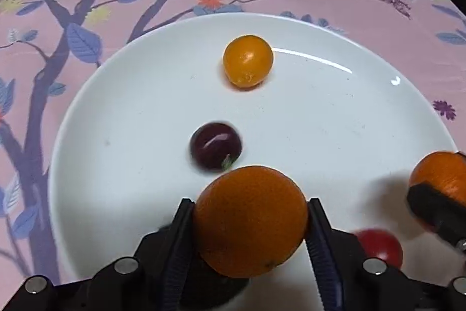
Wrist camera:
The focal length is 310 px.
In a depth visualization where nearer surfaces are drawn brighter, which would appear brighter, the dark cherry at [216, 146] or the mandarin at [250, 221]?
the mandarin
Would it be correct to say the mandarin at [250, 221] sits farther from the lens than the small orange fruit at [248, 61]?
no
Switching this landscape shot to portrait by rotating it 90 degrees to the right, is the dark cherry at [216, 146] above or below the red fruit at [381, 246]?
above
If the arm swaps the places of the mandarin at [250, 221] and the red fruit at [381, 246], which way does the red fruit at [381, 246] travel in the image, right or left?
left
Trimming the image upward from its lower edge, which of the dark cherry at [216, 146] or the red fruit at [381, 246] is the last to be trimmed off?
the dark cherry
